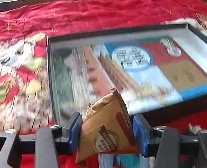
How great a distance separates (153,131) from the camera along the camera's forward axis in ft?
0.359

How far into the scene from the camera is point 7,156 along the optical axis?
7.2 centimetres

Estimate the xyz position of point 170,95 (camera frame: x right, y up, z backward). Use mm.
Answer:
(103, -18, -297)

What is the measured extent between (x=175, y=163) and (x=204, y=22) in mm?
567

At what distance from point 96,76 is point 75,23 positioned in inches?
8.79

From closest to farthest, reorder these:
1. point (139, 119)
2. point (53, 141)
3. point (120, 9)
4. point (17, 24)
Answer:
point (53, 141) < point (139, 119) < point (17, 24) < point (120, 9)

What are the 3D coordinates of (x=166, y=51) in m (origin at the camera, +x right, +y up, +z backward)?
(0.128, 0.065, -0.388)

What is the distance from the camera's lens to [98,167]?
0.215 metres

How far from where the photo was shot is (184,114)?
0.865 feet

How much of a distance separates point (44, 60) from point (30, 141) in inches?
11.49

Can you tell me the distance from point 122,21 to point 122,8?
0.100 m

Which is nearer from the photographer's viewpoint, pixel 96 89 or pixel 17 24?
pixel 96 89

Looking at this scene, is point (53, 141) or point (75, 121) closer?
point (53, 141)

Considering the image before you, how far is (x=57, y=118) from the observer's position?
0.235m

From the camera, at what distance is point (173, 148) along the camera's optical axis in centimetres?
8.0

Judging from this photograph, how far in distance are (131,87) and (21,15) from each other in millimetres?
421

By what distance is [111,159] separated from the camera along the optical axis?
21.3 cm

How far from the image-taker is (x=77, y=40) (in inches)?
15.12

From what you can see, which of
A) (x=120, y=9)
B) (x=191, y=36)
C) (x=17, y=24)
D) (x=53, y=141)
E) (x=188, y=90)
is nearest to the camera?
(x=53, y=141)

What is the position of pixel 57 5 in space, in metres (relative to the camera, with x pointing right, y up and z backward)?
(-0.145, 0.243, -0.578)

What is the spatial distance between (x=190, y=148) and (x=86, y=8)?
55.4 centimetres

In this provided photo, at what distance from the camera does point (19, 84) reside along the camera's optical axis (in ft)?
1.042

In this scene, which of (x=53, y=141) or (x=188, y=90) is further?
(x=188, y=90)
